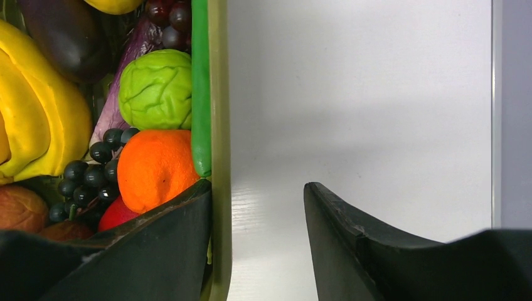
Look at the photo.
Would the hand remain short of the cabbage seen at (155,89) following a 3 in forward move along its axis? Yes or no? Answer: No.
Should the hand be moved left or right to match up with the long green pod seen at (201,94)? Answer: Left.
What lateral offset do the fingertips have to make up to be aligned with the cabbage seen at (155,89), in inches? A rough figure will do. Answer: Left 3 in.
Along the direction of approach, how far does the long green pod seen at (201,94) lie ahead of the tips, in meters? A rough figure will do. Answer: 0.04 m.
